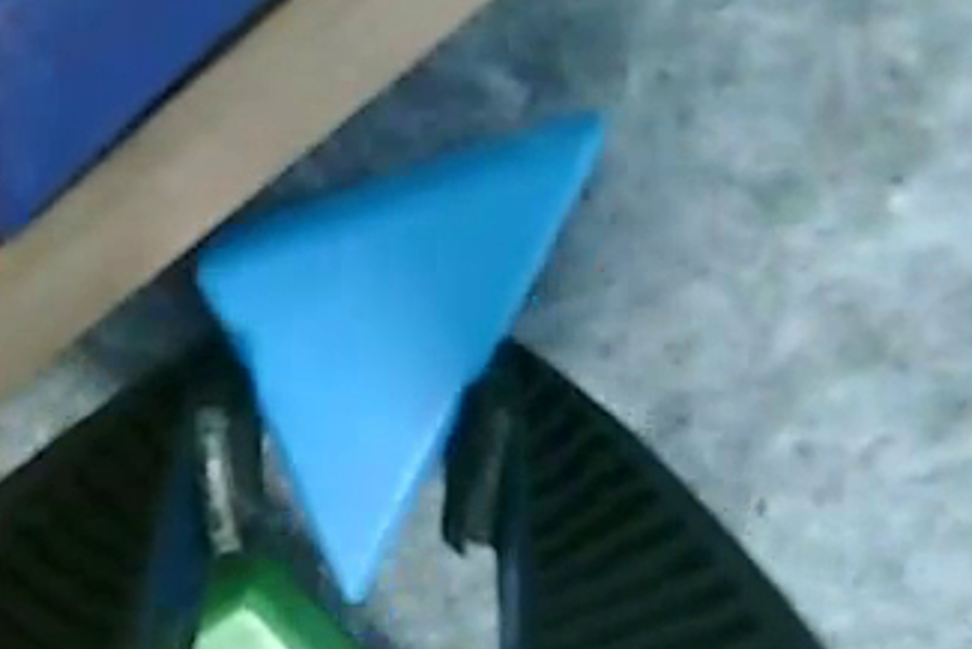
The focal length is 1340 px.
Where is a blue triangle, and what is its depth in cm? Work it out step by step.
Position in the image: (363, 300)
Edges: (234, 229), (487, 365)
Span in pixels = sqrt((487 - 234)^2 + (365 - 229)^2) = 287 px
Actual span ≈ 2.3 cm
Depth = focal length * actual span / span in pixels = 1340 * 2.3 / 287 = 10.7 cm
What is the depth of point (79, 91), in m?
0.101
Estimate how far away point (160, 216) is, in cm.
10.7
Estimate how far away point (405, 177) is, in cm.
10.6
